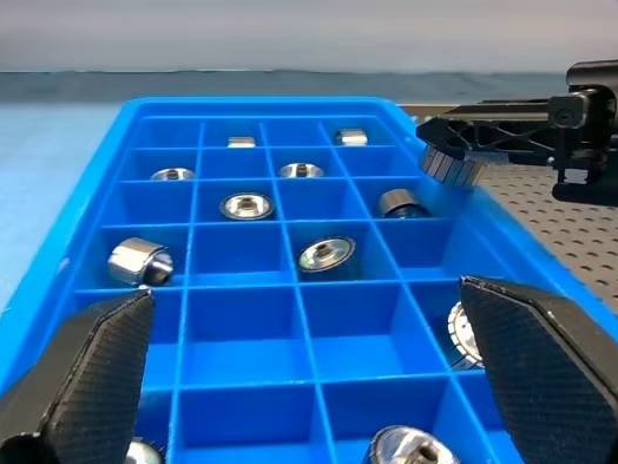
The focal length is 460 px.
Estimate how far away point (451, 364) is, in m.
0.198
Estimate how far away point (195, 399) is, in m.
0.174
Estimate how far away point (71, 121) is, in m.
0.528
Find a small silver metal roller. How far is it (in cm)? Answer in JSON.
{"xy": [138, 261], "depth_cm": 23.7}
